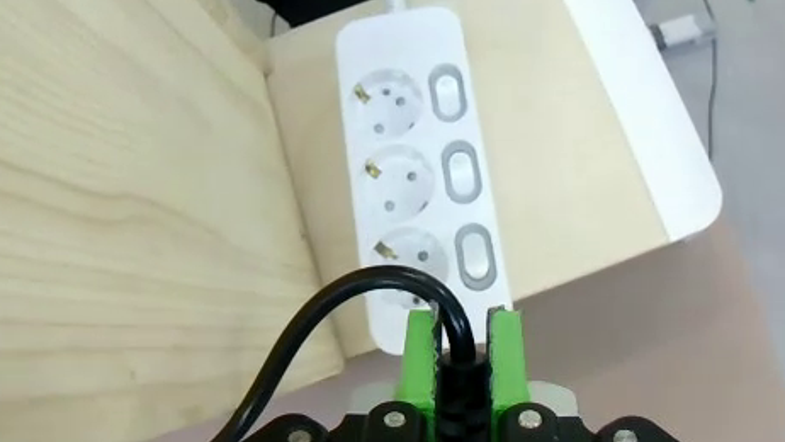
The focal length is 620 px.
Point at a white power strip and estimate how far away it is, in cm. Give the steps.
Position in the image: (412, 150)
Edges: (351, 191), (487, 168)
Apparent size = sqrt((487 - 351)**2 + (191 - 168)**2) = 138 px
Actual size ~ 7.0 cm
Distance from the camera = focal length * actual size / apparent size = 620 * 7.0 / 138 = 31.4 cm
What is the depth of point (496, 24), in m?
0.361
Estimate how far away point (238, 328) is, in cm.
20.1
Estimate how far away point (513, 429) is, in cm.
10.0
